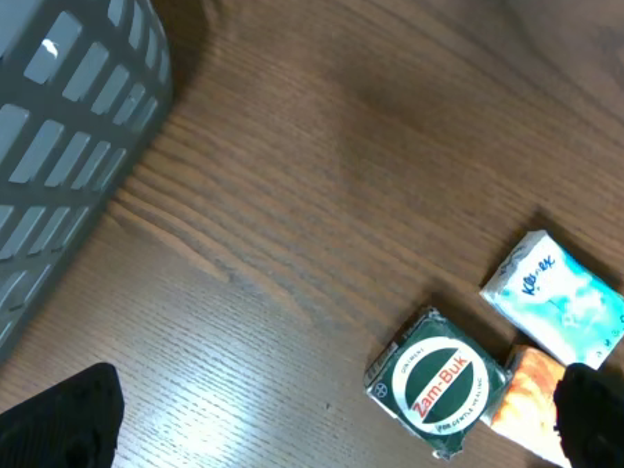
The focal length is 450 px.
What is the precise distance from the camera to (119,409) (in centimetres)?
10.1

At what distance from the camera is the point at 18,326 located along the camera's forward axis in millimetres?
275

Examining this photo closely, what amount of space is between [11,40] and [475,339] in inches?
10.71

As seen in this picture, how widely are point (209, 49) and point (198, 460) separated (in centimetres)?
26.2

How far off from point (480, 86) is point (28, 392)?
34.9 cm

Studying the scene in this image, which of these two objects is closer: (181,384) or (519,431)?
(519,431)

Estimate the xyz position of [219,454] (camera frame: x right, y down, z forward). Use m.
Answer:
(-0.058, 0.139, 0.286)

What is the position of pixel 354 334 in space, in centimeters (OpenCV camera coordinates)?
(2.8, 6.4, 28.5)

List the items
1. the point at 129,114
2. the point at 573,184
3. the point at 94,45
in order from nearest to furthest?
1. the point at 94,45
2. the point at 129,114
3. the point at 573,184

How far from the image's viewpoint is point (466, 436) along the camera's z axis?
0.28 m

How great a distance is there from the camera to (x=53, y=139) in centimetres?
18.4

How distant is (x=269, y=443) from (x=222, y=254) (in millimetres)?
124

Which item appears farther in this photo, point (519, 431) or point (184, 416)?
point (184, 416)

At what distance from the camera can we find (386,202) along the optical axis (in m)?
0.29

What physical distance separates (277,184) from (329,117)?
55 millimetres

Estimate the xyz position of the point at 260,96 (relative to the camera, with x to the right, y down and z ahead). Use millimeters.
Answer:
(-32, -88, 290)

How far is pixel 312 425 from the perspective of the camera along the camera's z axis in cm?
28.4

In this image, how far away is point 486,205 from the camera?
284 mm

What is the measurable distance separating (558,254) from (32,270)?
29.1 centimetres

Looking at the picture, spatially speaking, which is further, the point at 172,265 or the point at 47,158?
the point at 172,265

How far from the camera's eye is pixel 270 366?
0.29m

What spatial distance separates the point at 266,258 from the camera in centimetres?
28.8

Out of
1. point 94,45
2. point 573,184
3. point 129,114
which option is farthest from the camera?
point 573,184
